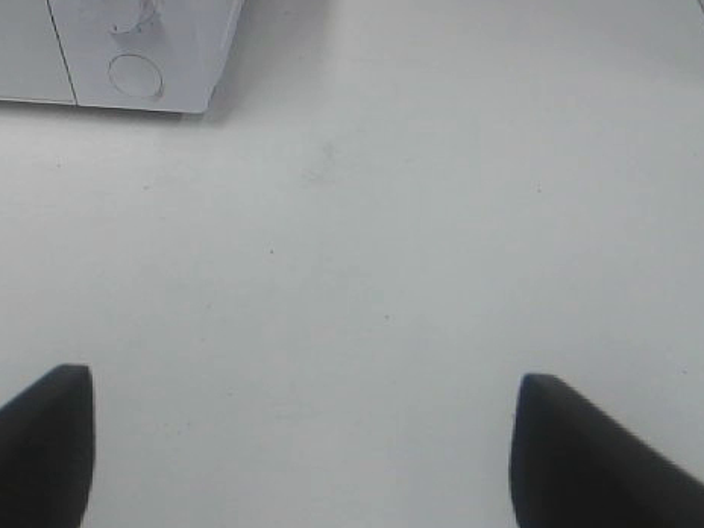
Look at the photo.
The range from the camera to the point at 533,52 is 59.7 centimeters.
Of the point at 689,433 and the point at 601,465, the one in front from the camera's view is the point at 601,465.
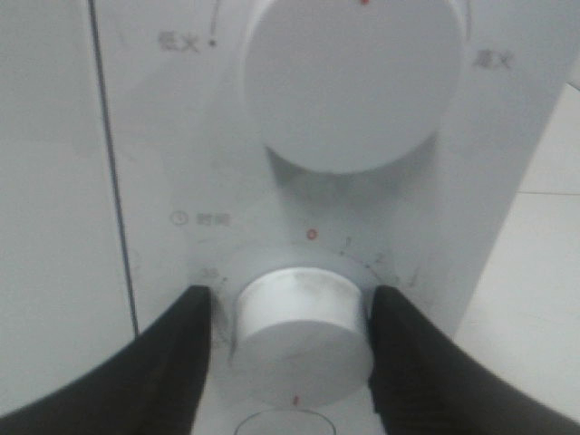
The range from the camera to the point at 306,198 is 10.5 centimeters.
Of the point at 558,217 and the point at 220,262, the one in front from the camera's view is the point at 220,262.
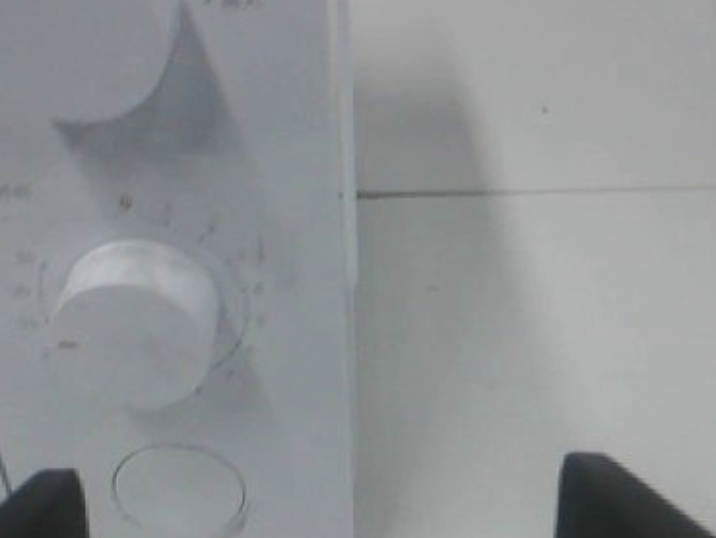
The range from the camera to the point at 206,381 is 23.5 centimeters.
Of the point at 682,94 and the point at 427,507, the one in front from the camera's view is the point at 427,507.
